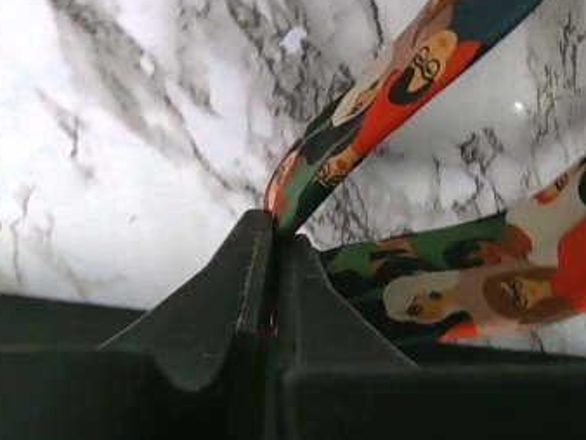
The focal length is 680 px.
<question>The surface at [71, 45]: less than 31 centimeters from camera? Return JSON.</question>
<answer>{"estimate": true}</answer>
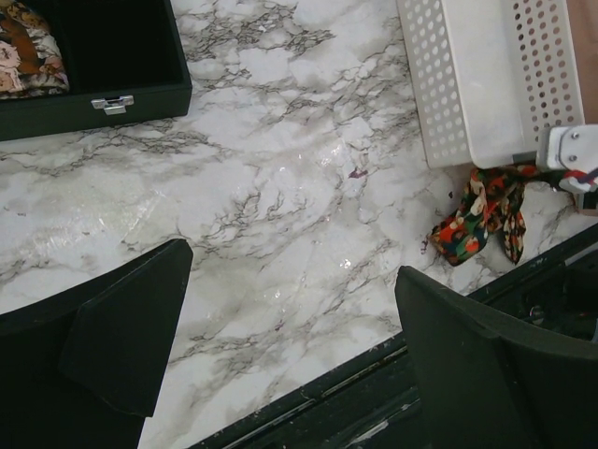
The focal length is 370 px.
<question>The surface at [203, 307]: less than 94 centimeters from camera? Return JSON.</question>
<answer>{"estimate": true}</answer>
